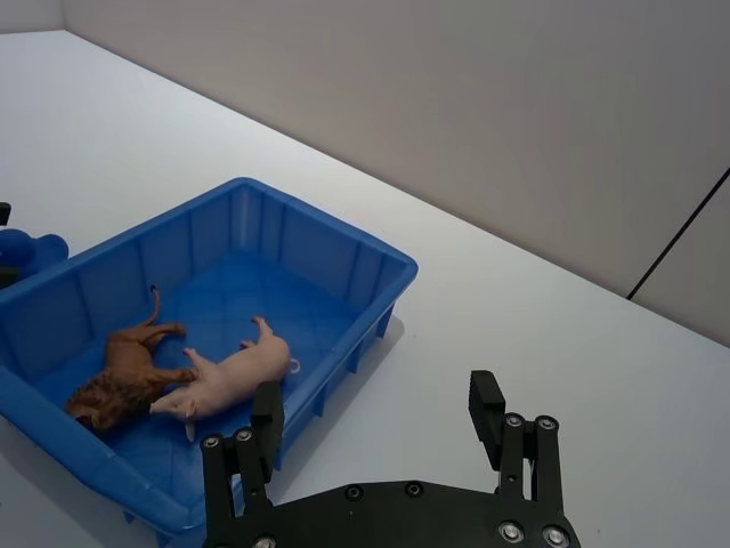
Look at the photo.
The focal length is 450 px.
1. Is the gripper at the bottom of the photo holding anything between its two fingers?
No, it's empty.
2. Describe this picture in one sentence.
A black gripper is over a white surface beside a blue bin that holds a toy pig and a brown toy lion lying on their sides.
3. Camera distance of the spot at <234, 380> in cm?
Roughly 28.8 cm.
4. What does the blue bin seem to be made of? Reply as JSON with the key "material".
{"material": "plastic"}
